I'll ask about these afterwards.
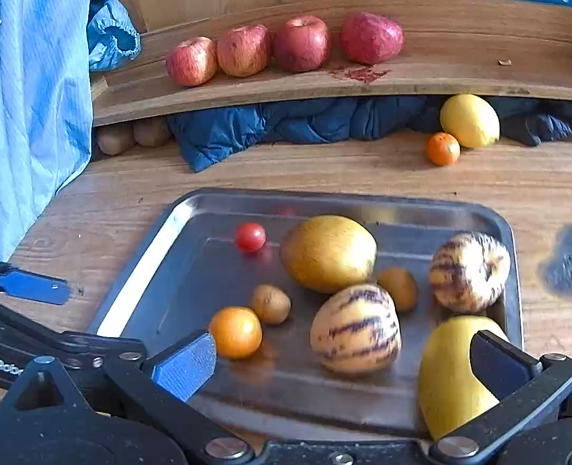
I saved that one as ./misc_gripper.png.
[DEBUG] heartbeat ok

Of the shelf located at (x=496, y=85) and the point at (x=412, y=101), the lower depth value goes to the shelf located at (x=496, y=85).
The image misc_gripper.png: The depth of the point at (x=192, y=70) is 0.43 metres.
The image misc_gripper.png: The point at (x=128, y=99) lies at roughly 0.49 metres from the camera.
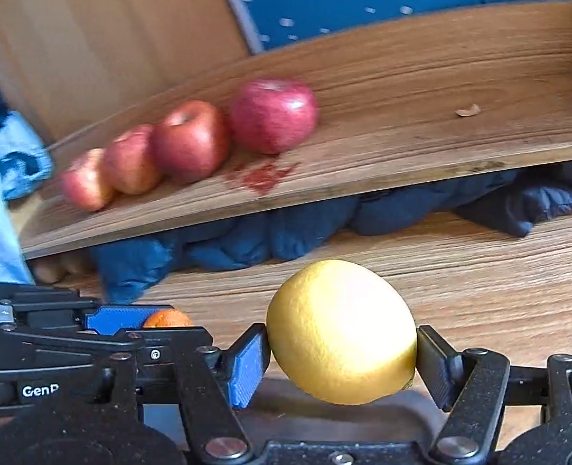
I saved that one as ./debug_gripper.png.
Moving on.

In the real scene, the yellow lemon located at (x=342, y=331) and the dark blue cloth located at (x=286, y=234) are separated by 0.20 metres, point to point.
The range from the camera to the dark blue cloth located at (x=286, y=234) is 0.32 metres.
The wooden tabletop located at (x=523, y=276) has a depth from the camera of 0.23 metres.
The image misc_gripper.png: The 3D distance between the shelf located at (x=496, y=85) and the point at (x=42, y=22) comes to 0.56 metres.
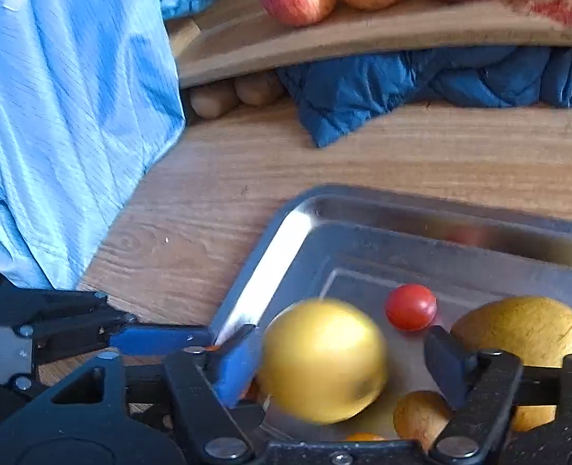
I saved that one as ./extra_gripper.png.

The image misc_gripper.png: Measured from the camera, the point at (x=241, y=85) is 0.42 metres away.
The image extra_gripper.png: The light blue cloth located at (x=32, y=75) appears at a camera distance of 0.30 metres.
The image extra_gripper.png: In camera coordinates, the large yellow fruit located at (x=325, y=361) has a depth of 0.13 metres.
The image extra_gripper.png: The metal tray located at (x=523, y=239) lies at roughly 0.18 metres from the camera.
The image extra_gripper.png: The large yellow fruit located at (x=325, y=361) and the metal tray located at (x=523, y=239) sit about 0.12 metres from each other.
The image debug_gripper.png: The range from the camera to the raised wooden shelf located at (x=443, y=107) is 0.28 metres.
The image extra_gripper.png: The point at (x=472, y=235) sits 0.20 metres from the camera.
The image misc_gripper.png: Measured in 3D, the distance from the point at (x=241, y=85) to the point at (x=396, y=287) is 0.30 metres.
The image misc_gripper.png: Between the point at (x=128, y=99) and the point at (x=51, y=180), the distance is 0.15 metres.
